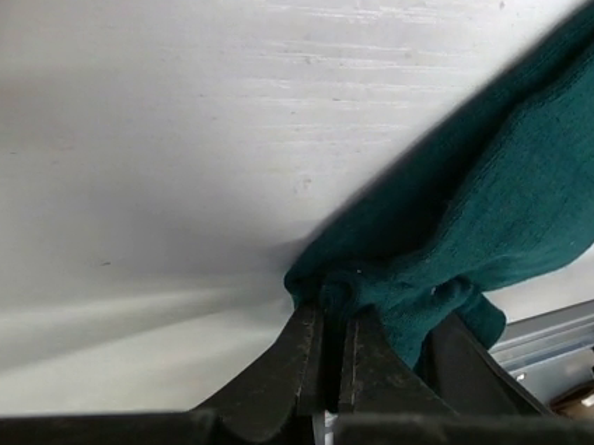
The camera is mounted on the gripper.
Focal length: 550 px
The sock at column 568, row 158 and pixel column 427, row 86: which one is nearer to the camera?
pixel column 427, row 86

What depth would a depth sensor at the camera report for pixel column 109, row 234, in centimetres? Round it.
11cm

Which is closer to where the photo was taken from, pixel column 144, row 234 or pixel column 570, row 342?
pixel column 144, row 234

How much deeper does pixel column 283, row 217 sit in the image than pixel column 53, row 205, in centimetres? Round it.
3cm

